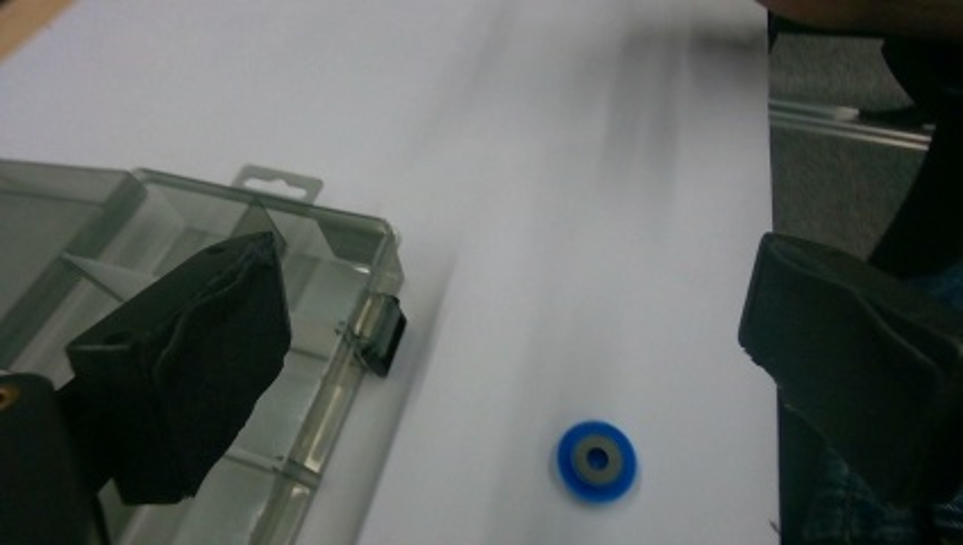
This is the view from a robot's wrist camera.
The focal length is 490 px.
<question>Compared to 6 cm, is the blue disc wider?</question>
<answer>No.</answer>
